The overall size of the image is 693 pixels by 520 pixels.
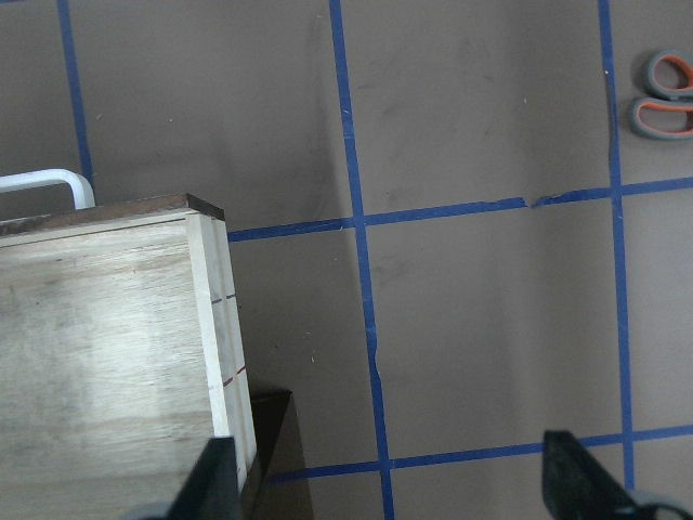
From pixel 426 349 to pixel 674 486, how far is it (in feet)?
0.94

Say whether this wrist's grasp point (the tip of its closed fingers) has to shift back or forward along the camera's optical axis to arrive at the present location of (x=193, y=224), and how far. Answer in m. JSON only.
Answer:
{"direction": "forward", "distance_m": 0.150}

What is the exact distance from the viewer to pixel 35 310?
0.36 metres

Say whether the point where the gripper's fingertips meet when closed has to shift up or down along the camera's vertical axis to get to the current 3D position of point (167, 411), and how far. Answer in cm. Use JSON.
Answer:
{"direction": "down", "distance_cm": 4.9}

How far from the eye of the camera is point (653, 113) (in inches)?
17.93

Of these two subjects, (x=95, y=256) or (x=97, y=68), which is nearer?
(x=95, y=256)

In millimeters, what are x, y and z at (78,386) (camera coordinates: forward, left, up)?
(359, 193, -89)

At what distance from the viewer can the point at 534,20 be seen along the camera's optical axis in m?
0.45

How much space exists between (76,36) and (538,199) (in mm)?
444

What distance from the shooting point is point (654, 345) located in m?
0.48

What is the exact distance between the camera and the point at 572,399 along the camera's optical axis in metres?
0.49

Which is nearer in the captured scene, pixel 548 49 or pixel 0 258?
pixel 0 258

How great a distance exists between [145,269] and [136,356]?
63mm

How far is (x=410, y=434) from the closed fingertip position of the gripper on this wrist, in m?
0.35

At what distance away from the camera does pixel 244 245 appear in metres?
0.47

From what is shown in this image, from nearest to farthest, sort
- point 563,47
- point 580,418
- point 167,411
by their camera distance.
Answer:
point 167,411 → point 563,47 → point 580,418

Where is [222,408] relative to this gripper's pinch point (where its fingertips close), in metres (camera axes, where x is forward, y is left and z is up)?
(0.147, 0.089, -0.032)

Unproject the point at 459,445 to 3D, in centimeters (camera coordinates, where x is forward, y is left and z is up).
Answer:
(49.2, -10.9, -18.0)

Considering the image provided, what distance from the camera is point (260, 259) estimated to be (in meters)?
0.47

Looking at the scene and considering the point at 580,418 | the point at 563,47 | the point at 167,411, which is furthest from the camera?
the point at 580,418

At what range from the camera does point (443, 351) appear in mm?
481

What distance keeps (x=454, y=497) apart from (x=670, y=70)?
0.45 m

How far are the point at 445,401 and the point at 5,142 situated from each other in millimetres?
477

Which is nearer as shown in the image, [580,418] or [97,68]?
[97,68]

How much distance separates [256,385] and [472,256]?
0.24 meters

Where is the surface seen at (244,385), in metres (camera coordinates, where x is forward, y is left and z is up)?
(0.357, 0.073, -0.087)

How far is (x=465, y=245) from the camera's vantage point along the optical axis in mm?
469
